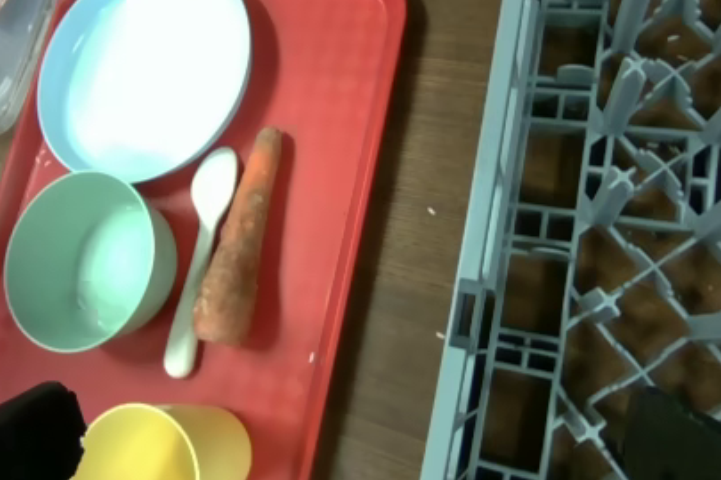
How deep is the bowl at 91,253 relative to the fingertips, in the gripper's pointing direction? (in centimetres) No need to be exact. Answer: approximately 29 cm
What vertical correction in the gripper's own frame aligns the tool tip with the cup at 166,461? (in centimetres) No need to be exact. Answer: 21 cm down
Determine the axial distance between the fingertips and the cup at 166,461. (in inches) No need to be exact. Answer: approximately 7 in
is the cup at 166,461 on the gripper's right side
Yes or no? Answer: no
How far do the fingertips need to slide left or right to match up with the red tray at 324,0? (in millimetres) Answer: 19 mm to the left
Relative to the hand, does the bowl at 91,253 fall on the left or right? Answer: left
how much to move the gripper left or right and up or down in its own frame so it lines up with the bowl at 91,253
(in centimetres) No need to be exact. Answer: 19 cm to the left and 14 cm down
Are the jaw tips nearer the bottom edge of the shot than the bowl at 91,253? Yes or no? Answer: yes
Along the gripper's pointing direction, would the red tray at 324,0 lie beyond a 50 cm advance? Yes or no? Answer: no
